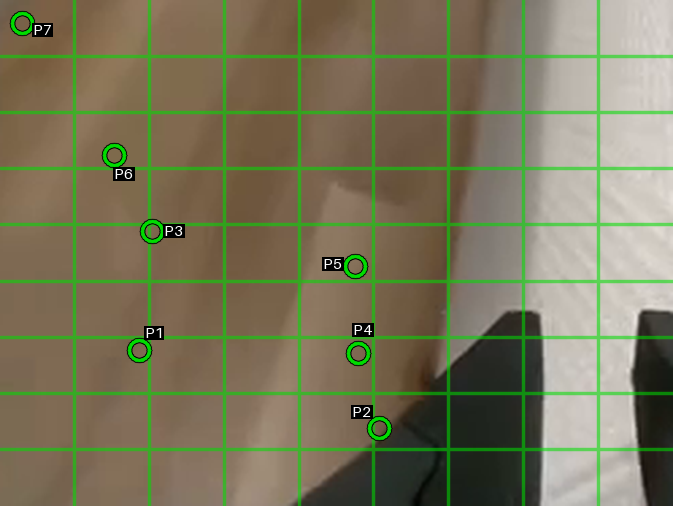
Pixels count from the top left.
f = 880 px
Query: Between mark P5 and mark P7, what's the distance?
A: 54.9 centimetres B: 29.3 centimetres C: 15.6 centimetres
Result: C: 15.6 centimetres
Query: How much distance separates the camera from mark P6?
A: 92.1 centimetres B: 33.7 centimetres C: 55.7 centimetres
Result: B: 33.7 centimetres
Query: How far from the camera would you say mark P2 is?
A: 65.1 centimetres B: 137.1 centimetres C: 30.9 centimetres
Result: C: 30.9 centimetres
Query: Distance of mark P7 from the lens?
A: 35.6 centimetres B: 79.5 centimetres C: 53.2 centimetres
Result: A: 35.6 centimetres
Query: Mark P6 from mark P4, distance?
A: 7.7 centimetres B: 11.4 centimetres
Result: B: 11.4 centimetres
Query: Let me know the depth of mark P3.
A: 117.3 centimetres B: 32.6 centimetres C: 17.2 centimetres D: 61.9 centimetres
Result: B: 32.6 centimetres
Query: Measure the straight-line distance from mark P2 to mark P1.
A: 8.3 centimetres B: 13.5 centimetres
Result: A: 8.3 centimetres
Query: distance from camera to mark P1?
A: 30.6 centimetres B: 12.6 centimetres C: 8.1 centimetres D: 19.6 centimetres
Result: A: 30.6 centimetres
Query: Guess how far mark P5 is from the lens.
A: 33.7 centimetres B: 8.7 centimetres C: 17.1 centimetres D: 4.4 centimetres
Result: A: 33.7 centimetres
